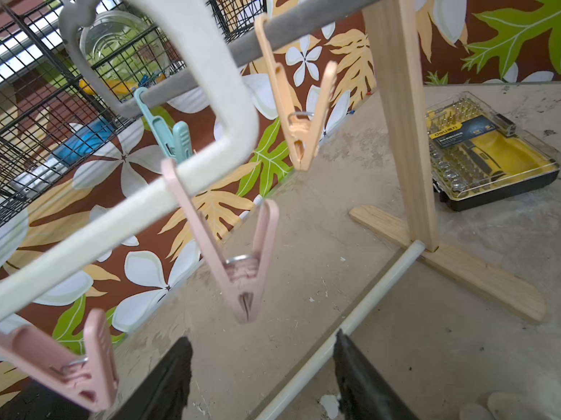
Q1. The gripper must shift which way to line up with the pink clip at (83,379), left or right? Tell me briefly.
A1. Relative to the gripper, the pink clip at (83,379) is on the left.

